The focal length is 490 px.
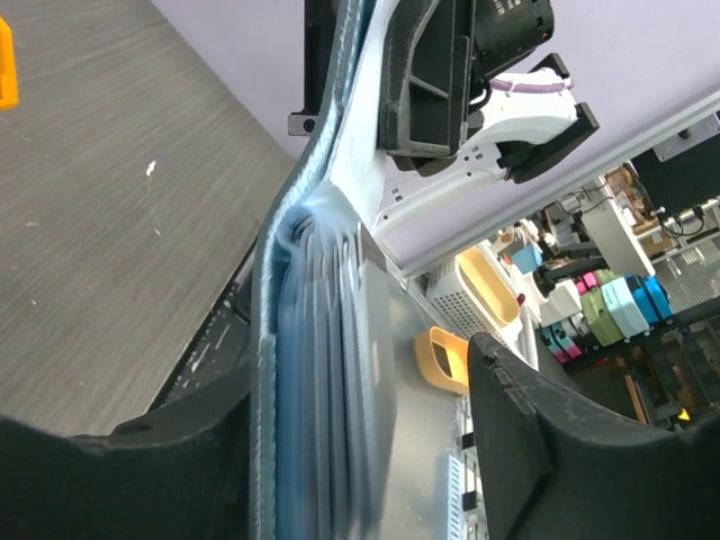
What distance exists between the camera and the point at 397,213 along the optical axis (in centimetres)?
59.0

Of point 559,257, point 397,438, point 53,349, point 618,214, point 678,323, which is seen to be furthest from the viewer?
point 678,323

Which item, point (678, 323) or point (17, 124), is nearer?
point (17, 124)

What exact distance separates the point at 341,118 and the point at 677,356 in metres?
5.88

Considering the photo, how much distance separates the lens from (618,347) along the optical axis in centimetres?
519.1

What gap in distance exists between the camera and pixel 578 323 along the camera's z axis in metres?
5.10

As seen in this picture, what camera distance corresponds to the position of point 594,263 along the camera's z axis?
1.43m

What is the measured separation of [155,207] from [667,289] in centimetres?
571.7

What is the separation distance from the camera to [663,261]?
5190 millimetres

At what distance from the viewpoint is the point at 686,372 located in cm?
472.5

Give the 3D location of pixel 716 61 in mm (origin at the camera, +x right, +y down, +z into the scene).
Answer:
(540, -317, 693)

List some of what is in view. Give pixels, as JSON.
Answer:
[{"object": "card holder", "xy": [271, 326]}]

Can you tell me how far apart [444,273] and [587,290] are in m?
4.33

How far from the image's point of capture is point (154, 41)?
2.354ft

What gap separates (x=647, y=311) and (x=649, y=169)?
4.47m

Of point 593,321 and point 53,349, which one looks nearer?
point 53,349

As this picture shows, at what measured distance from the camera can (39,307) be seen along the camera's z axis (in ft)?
1.38

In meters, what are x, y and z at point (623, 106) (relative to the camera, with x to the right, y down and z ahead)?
(0.424, -0.263, 0.747)
